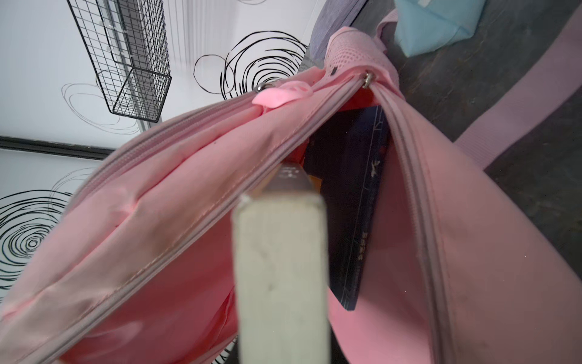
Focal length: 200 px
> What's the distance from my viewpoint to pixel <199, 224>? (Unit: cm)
Around 8.8cm.
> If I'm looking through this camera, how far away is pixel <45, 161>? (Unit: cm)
Around 73.1cm.
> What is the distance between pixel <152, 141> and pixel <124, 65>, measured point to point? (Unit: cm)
Around 57.8cm.
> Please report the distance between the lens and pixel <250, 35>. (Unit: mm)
Around 506mm.
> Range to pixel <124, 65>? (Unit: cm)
Around 50.1cm.
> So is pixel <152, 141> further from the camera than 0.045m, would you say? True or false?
True.
